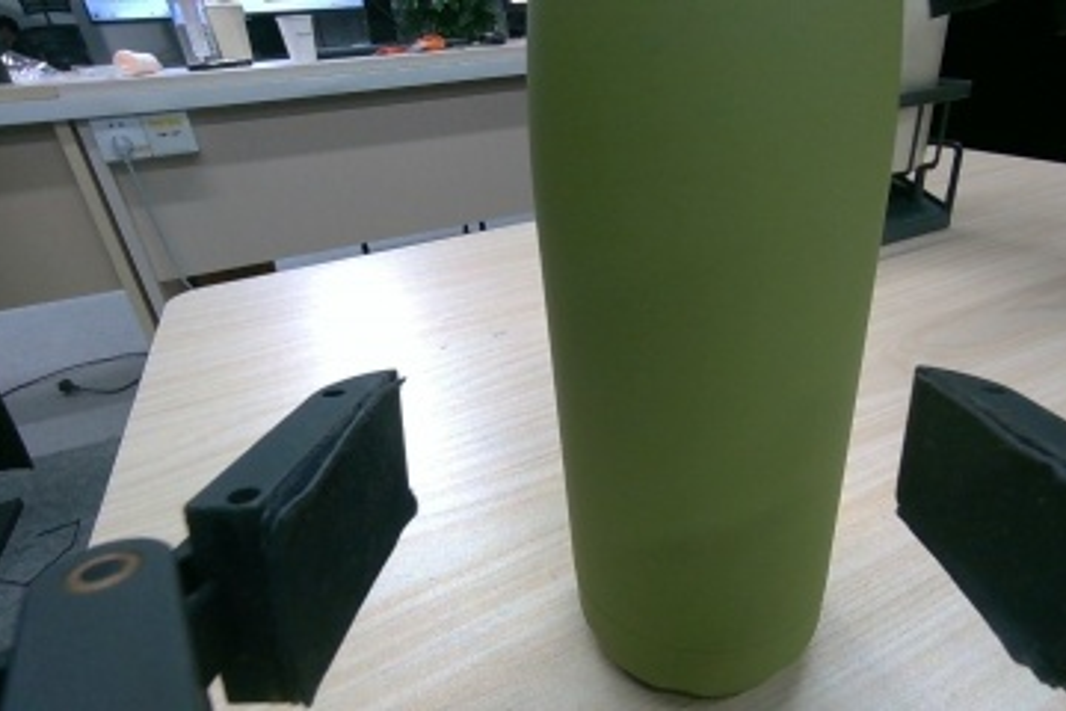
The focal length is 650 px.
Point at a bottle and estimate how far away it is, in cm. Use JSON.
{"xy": [709, 342], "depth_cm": 11.9}
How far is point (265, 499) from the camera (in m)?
0.066
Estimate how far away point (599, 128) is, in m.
0.107
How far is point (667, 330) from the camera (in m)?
0.119
